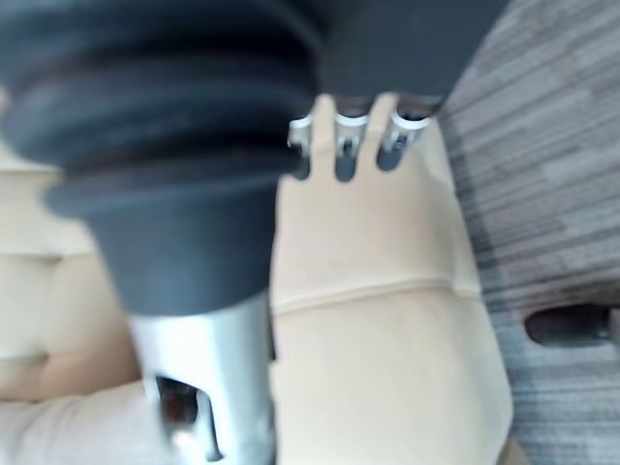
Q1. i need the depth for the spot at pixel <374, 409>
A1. about 25.5 centimetres

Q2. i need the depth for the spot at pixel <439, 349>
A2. about 27.2 centimetres

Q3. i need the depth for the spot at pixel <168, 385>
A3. about 6.4 centimetres

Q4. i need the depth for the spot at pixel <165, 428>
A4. about 6.2 centimetres

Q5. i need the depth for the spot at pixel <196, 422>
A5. about 6.4 centimetres

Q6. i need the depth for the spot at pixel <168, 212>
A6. about 5.3 centimetres

